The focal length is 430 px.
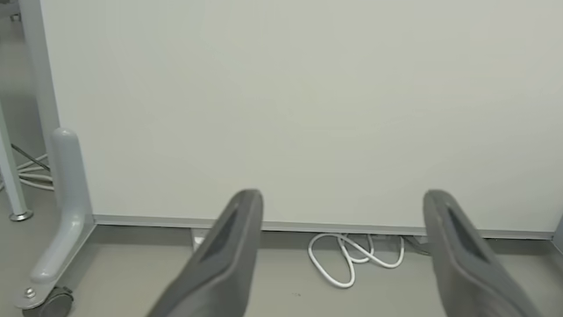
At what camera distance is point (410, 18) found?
0.639m

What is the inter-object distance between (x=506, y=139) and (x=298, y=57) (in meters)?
0.401

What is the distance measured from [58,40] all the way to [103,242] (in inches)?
15.13

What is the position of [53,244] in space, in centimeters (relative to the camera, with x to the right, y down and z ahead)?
(-35.9, 13.9, 74.5)

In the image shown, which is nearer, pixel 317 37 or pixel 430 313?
pixel 317 37

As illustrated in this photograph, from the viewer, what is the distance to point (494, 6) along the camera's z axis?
0.622m

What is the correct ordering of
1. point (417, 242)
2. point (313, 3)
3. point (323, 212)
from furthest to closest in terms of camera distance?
point (417, 242) → point (323, 212) → point (313, 3)

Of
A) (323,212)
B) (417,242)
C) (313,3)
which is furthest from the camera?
(417,242)

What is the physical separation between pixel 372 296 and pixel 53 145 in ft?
1.942

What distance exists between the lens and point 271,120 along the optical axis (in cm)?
72.7

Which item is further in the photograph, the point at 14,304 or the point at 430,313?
the point at 430,313

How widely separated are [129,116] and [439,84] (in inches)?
19.89

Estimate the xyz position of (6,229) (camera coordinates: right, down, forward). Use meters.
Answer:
(-0.519, 0.137, 0.902)

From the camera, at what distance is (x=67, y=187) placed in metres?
0.778

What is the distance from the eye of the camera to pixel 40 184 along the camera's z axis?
3.439 feet

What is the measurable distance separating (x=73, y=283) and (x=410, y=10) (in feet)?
2.339

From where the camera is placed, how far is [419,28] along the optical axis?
2.112 feet

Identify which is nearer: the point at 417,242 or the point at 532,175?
the point at 532,175

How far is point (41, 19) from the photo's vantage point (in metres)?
0.668

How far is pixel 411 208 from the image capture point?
0.798m

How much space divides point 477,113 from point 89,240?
2.495 ft

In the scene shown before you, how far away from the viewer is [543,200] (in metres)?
0.784

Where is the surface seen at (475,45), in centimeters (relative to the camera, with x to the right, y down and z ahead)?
(31.1, -18.3, 65.0)
